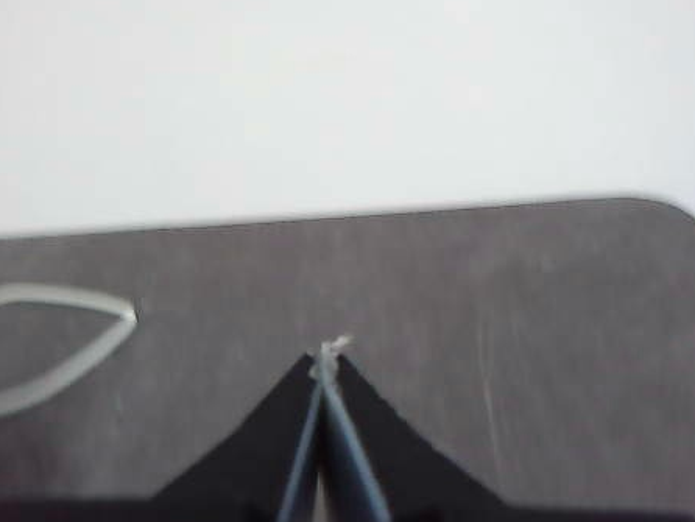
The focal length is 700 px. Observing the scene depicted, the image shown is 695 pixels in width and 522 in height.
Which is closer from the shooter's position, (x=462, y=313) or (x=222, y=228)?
(x=462, y=313)

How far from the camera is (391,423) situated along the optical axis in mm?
103

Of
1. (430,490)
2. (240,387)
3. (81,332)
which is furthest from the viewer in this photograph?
(81,332)

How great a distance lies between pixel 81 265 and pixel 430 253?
0.333 meters

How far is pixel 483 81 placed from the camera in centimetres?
71.7

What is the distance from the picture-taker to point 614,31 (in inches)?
27.56

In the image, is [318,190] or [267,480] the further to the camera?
[318,190]

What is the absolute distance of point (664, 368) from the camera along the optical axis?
0.484m

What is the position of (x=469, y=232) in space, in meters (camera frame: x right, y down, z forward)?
(0.123, -0.028, 0.708)

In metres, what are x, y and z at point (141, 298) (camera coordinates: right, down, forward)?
(-0.178, 0.032, 0.602)

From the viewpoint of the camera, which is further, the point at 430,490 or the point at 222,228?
the point at 222,228

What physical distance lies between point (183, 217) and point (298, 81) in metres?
0.195

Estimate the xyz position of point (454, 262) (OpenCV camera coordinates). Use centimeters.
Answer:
(9.8, 0.1, 64.7)

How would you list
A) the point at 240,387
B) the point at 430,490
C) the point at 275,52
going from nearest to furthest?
the point at 430,490 < the point at 240,387 < the point at 275,52

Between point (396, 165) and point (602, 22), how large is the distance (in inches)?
9.72

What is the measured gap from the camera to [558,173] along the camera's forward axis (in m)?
0.765

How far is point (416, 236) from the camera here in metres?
0.710

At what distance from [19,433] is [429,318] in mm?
299

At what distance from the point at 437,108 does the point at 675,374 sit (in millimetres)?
364

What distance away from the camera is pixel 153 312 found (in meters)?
0.581

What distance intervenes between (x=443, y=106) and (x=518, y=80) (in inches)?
3.13

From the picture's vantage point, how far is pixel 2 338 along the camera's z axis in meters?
0.547

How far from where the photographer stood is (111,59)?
2.236 ft
